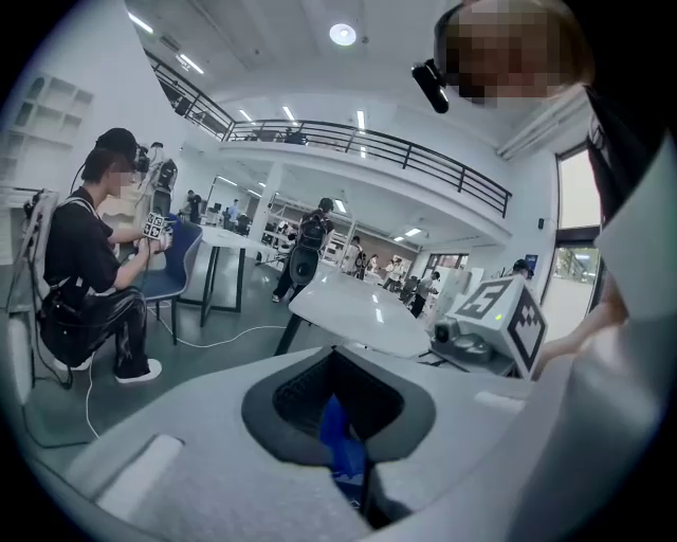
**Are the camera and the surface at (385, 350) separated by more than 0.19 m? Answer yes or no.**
Yes

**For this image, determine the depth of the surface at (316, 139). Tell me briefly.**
3.2 m or so.

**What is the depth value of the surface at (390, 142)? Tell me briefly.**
The camera is 2.9 m from the surface at (390, 142).

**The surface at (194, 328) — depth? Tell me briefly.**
Looks like 1.0 m.

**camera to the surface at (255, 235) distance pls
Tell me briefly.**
Estimated at 3.5 m.

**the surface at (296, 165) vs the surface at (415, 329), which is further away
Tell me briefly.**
The farther one is the surface at (296, 165).

